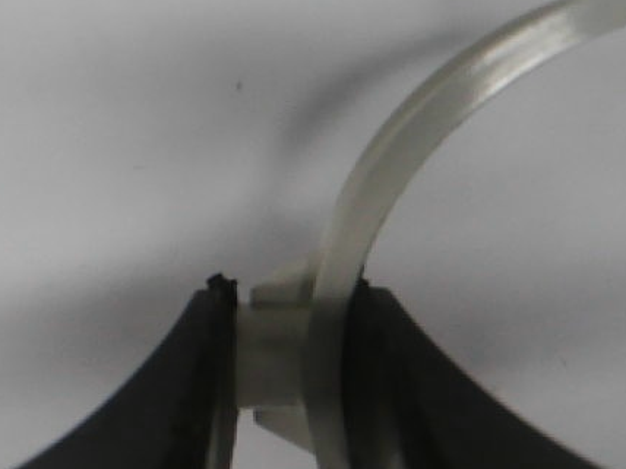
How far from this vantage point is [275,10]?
0.590 ft

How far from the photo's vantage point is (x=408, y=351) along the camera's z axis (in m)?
0.098

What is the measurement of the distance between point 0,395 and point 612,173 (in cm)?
17.1

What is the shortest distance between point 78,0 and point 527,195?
5.02 inches

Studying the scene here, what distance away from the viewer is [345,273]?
4.70 inches

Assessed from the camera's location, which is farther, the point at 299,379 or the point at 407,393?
the point at 299,379

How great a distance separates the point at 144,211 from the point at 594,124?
0.123 meters

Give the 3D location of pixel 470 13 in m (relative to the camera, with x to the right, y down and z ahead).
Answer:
(0.041, -0.058, 0.186)

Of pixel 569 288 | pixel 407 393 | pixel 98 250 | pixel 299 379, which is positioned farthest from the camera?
pixel 569 288

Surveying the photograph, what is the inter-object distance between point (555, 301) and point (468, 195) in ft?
0.126

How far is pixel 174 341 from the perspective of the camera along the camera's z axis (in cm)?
10.3

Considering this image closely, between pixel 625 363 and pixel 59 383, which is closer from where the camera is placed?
pixel 59 383

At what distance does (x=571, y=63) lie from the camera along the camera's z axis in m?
0.193

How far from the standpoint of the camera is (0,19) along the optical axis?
0.557 feet

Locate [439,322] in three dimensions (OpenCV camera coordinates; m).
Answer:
(0.034, 0.023, 0.196)

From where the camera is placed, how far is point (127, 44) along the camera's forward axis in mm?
175

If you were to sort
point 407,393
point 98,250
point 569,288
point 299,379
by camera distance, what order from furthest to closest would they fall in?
1. point 569,288
2. point 98,250
3. point 299,379
4. point 407,393

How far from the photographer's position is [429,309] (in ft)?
0.640

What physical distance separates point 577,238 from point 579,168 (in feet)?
0.063

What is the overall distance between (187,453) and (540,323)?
5.70 inches

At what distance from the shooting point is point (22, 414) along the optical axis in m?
0.184

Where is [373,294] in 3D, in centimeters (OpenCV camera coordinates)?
(1.0, 1.0, 11.9)
